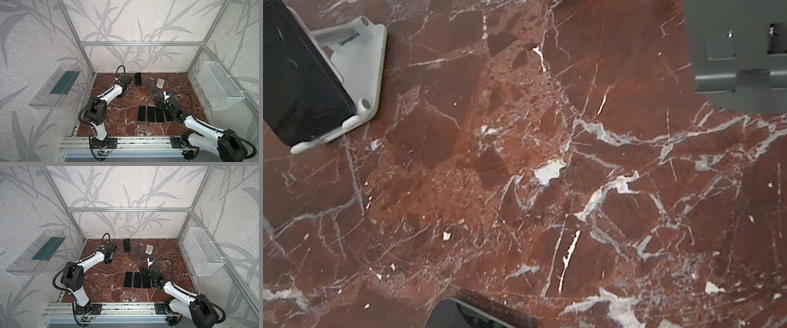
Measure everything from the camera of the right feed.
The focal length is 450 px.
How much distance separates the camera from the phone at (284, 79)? 38.7 cm
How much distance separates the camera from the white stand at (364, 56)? 44.5 cm
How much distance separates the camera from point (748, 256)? 20.2 cm
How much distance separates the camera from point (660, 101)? 26.2 cm
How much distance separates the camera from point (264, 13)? 36.2 cm
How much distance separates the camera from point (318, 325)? 34.1 cm
